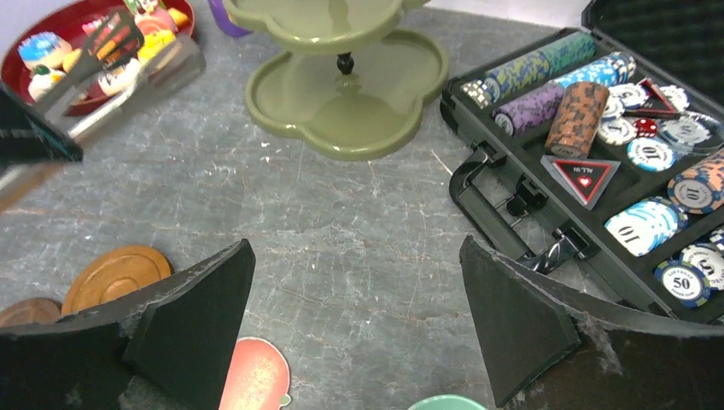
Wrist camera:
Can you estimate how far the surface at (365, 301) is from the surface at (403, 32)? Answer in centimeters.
40.0
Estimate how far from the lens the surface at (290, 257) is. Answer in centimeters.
38.5
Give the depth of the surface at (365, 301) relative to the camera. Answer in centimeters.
35.4
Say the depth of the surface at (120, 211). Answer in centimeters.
43.5
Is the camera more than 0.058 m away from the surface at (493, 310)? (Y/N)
Y.
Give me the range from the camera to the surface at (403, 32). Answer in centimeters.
54.3
